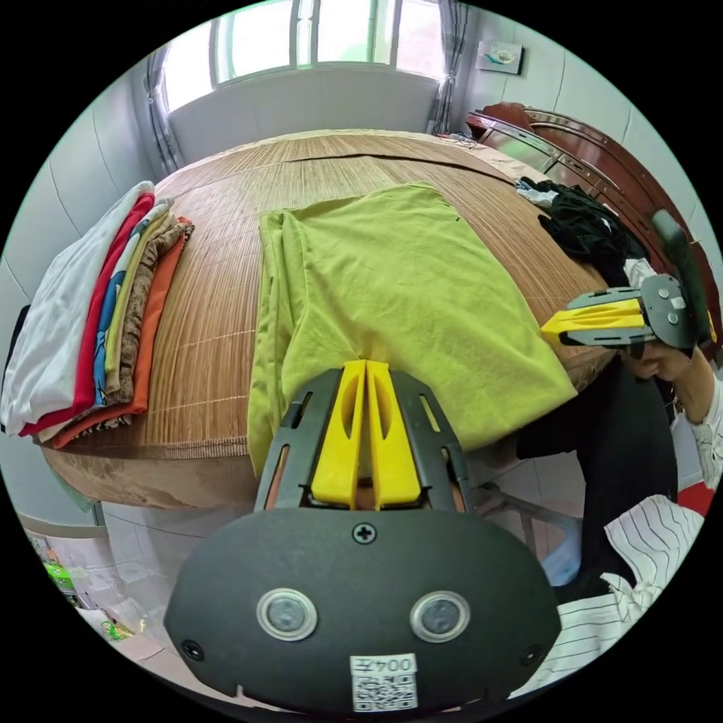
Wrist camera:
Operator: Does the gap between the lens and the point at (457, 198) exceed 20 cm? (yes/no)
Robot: yes
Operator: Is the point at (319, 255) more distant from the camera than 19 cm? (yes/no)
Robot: yes
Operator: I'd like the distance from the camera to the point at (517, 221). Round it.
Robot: 46 cm
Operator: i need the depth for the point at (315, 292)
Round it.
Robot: 26 cm
